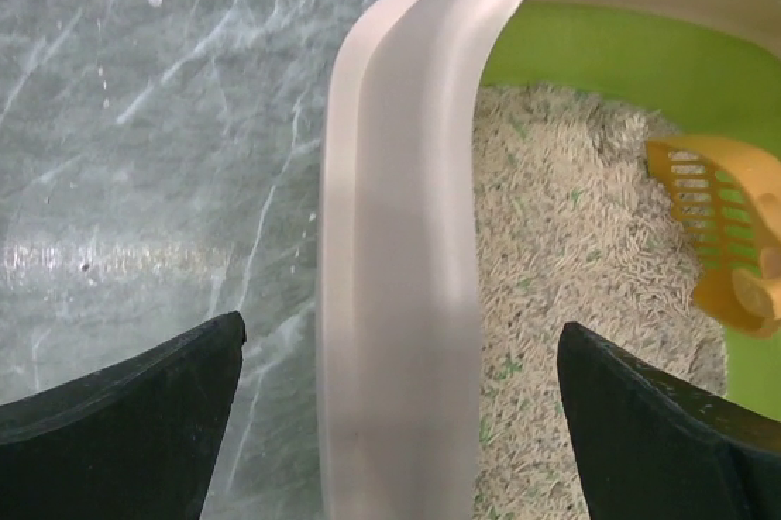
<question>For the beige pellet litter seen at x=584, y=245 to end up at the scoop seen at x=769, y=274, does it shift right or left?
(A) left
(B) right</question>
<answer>(B)</answer>
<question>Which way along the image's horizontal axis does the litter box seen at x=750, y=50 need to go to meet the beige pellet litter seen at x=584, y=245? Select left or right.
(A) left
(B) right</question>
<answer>(A)</answer>
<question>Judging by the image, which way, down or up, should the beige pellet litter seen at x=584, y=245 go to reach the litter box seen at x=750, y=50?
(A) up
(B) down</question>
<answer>(A)</answer>
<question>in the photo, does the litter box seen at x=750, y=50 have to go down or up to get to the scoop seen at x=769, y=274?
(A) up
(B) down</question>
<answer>(B)</answer>
